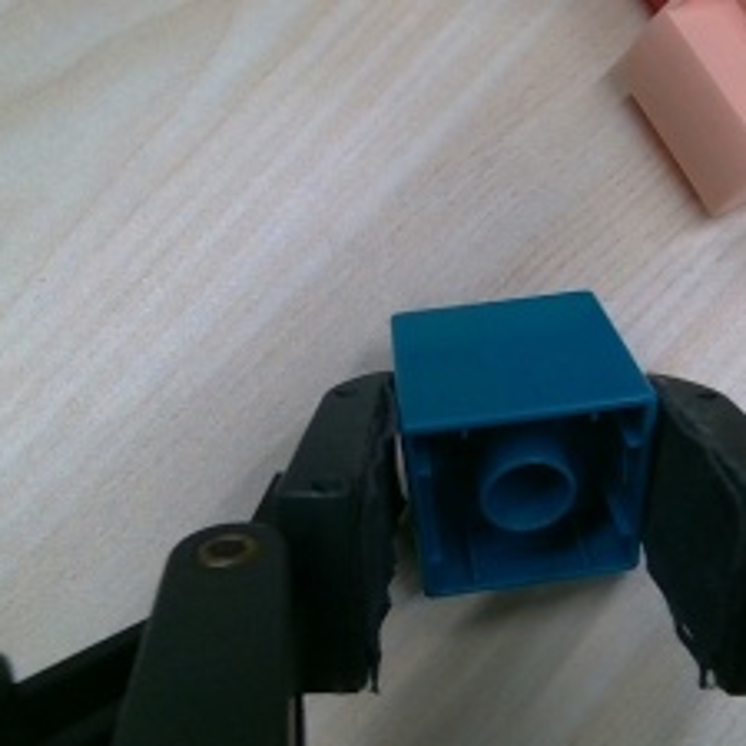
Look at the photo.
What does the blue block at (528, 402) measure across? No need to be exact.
Close to 3 centimetres.

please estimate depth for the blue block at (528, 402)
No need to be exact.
Its depth is about 8 centimetres.

